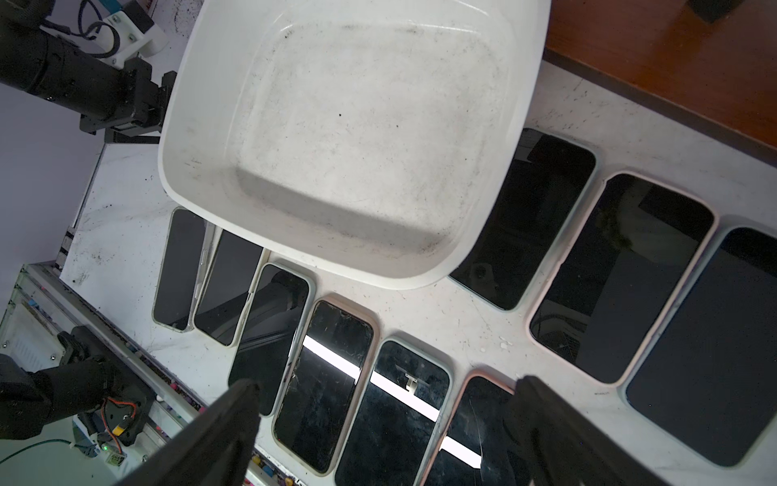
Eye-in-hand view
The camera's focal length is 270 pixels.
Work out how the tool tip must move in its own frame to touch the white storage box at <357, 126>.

3.3 centimeters left, 5.5 centimeters up and 26.9 centimeters forward

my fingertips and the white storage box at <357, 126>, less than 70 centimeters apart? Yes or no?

yes

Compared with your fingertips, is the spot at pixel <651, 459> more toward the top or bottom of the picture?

bottom

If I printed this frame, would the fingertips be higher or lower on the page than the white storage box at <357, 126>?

lower

